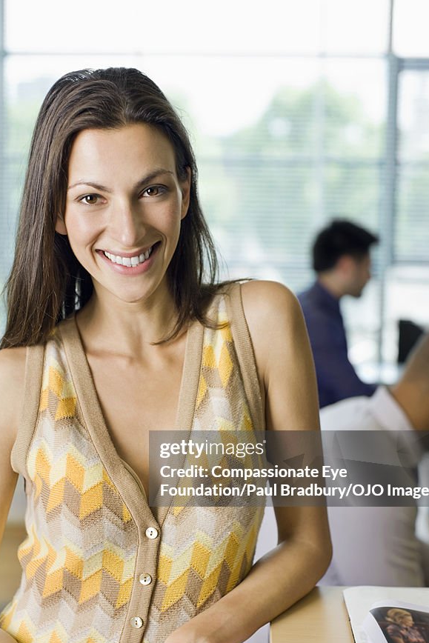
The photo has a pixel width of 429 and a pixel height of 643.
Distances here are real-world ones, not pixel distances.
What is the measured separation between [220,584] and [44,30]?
379 cm

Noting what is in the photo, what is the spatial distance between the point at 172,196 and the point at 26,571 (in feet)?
1.77

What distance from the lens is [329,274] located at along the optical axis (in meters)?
3.12

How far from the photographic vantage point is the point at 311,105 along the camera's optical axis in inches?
167

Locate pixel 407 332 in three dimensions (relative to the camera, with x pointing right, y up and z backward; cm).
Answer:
(94, -5, -400)

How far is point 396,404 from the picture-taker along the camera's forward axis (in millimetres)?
1374

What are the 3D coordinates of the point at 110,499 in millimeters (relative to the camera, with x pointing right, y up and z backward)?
(-132, -227, -1034)

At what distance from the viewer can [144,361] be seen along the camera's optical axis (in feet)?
3.83

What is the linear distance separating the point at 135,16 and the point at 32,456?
359 centimetres

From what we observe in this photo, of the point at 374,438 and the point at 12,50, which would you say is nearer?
the point at 374,438

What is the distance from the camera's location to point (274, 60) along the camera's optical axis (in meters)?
4.20

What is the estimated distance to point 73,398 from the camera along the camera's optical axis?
1.09 m

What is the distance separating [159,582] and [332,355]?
6.11 feet

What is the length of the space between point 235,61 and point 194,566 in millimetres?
3552

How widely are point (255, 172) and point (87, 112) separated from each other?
3.32 meters

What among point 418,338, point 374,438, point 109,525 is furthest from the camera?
point 418,338

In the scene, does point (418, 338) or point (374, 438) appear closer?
point (374, 438)

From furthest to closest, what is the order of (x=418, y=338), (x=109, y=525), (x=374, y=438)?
(x=418, y=338)
(x=374, y=438)
(x=109, y=525)

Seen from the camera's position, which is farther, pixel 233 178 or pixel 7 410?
pixel 233 178

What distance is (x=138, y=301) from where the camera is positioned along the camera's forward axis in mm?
1094

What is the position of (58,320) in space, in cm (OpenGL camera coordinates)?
(-23, 0, -118)

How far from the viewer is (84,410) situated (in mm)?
1077

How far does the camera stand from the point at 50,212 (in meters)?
1.08
